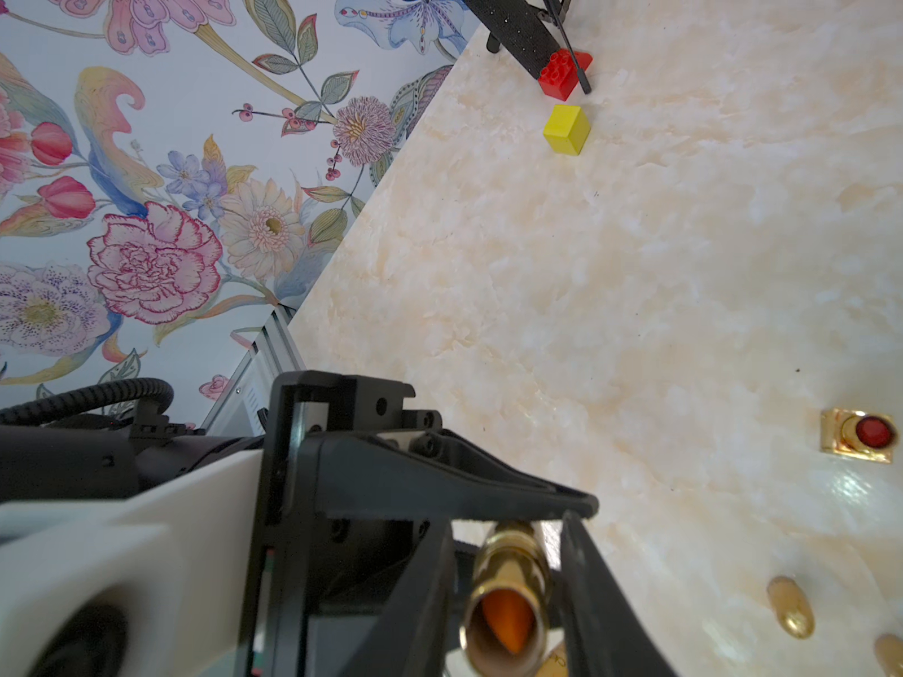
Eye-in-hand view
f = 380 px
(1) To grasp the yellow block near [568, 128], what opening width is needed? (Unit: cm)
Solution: I'd estimate 3.9 cm.
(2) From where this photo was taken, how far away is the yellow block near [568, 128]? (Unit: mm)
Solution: 347 mm or so.
